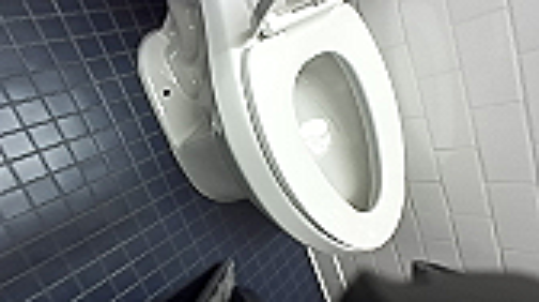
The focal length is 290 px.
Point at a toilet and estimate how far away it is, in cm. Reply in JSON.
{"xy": [261, 72], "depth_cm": 39.7}
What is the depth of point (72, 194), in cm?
62.8
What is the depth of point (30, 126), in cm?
59.3
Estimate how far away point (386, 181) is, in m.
0.583
